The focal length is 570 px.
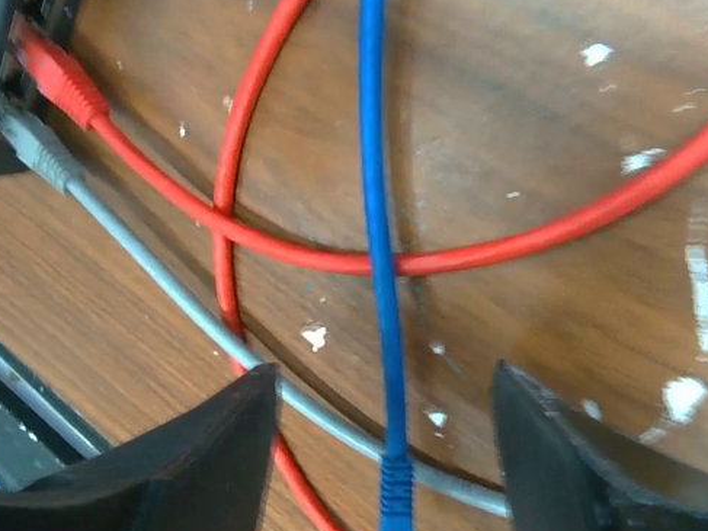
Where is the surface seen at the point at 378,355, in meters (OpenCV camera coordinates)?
(0.008, 0.028, 0.178)

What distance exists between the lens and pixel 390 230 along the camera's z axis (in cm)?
16.4

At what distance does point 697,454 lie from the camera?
0.138 metres

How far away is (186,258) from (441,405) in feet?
0.339

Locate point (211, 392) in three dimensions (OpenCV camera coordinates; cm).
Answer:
(-5.5, 4.9, 22.0)

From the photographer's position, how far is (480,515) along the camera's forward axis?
0.176 m

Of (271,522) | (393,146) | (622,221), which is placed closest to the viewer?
(622,221)

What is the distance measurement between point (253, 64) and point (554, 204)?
0.301ft

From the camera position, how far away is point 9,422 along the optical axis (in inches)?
11.79

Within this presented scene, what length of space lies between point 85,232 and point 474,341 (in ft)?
0.525

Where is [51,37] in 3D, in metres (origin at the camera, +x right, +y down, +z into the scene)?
(-0.100, -0.075, 0.199)

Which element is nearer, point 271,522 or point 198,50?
point 198,50

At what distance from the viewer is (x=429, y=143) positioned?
152 mm

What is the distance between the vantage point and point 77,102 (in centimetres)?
19.0

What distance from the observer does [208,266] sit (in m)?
0.203

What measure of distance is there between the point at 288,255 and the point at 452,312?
52 mm

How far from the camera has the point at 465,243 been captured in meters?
0.154

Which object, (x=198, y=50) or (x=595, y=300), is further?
(x=198, y=50)

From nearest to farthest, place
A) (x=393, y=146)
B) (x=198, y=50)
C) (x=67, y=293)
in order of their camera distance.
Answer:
(x=393, y=146)
(x=198, y=50)
(x=67, y=293)

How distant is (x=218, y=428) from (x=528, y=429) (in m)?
0.056

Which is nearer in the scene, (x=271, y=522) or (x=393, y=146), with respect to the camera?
(x=393, y=146)

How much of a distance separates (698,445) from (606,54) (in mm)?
98

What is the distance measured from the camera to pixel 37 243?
0.248 m
